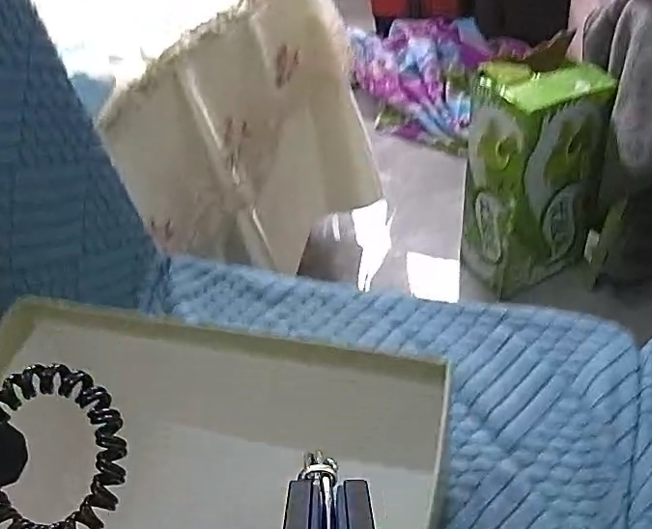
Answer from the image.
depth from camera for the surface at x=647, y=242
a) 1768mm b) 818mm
b
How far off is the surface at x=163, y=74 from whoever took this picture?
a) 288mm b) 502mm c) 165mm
b
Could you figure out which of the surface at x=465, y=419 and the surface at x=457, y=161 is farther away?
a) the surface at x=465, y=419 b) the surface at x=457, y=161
b
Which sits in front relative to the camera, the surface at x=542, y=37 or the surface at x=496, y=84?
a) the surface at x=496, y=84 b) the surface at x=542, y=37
a
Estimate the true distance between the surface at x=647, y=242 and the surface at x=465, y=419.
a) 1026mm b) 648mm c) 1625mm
b
